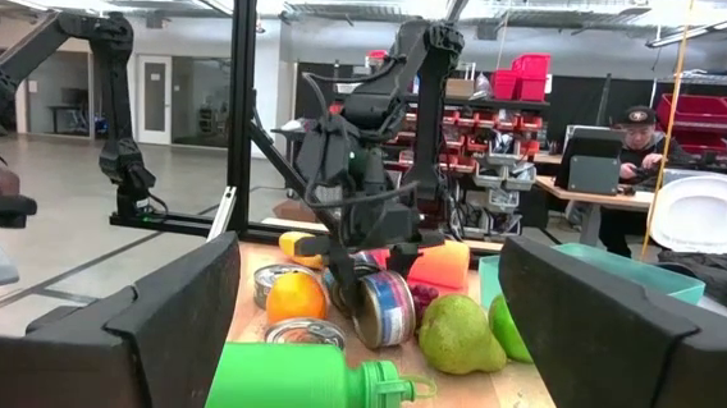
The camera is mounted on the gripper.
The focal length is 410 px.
Before the grasp: does the pear located at (462, 351) fit within a 4 inches grip aperture? Yes or no?
Answer:
Yes.
how far the orange located at (297, 301) from the tin can located at (264, 273)
Measure in inches.
Answer:
4.8 inches.
Looking at this photo, what's the depth of the pear located at (462, 351)? Measure in inches.
Answer:
16.1 inches.
what depth is the tin can located at (264, 273) at
Measure in inches.
Answer:
22.6 inches.
